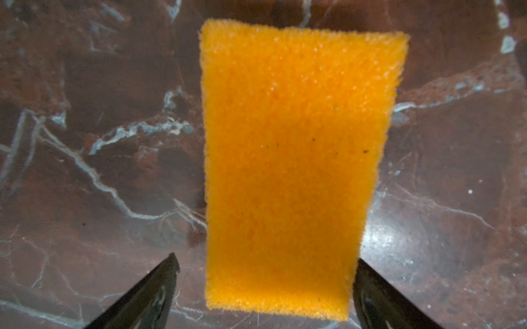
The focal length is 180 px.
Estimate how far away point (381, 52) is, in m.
0.061
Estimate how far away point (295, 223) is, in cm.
7.7
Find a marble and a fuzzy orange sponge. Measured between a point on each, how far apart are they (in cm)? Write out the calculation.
Marble: pixel (85, 142), depth ≈ 9.3 cm
Fuzzy orange sponge: pixel (285, 157), depth ≈ 7.1 cm
Gap in the image plane ≈ 9.8 cm
Depth gap = 9.3 − 7.1 = 2.2 cm
Straight-line distance = √(gap in the image plane² + depth gap²) = √(9.8² + 2.2²) = 10.0 cm
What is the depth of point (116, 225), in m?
0.104
